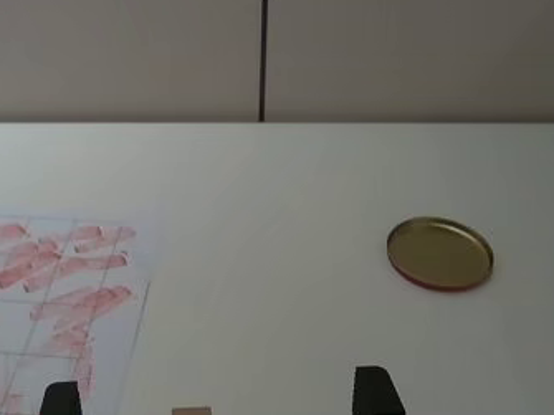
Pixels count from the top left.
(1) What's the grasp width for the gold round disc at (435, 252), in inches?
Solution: roughly 2.8 inches
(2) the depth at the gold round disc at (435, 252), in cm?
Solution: roughly 44.1 centimetres
